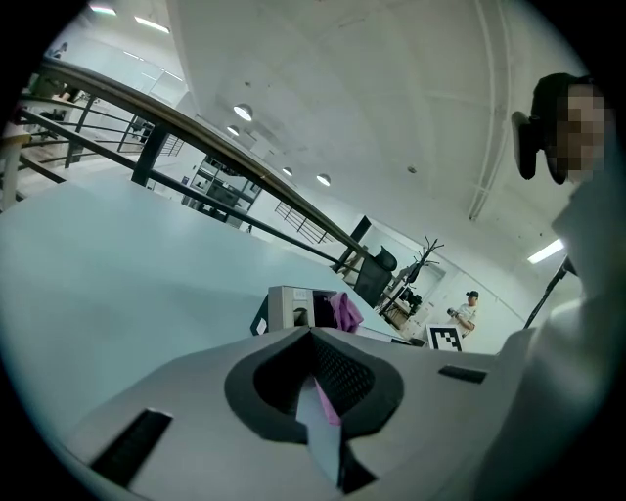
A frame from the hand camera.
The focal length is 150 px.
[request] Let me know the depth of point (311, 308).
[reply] Depth: 21.2 cm.
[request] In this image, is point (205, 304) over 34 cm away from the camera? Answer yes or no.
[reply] no
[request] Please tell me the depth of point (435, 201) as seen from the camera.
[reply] Approximately 314.8 cm.
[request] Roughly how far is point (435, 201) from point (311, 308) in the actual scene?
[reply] Just about 459.3 cm.
